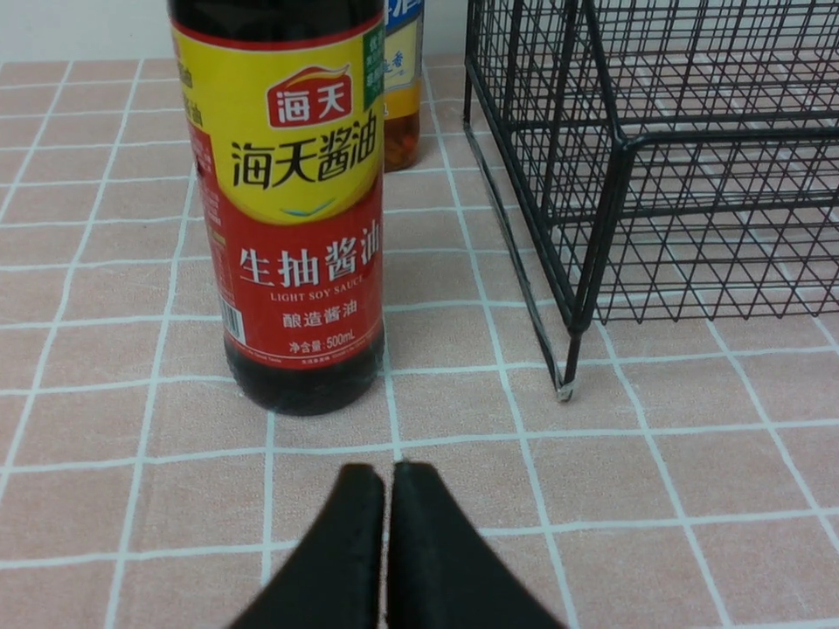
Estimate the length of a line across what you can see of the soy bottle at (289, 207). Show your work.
Actual size ≈ 5.6 cm
Edges: (203, 207), (381, 207)
Size in pixels = 381 − 203 = 178 px
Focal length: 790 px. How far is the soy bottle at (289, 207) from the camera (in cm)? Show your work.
Depth = focal length × actual size / size in pixels = 790 × 5.6 / 178 = 24.9 cm
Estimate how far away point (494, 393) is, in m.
0.319
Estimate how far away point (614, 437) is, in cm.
30.2
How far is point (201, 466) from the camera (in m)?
0.292
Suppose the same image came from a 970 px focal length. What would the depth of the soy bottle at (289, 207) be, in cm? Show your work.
Depth = focal length × actual size / size in pixels = 970 × 5.6 / 178 = 30.5 cm
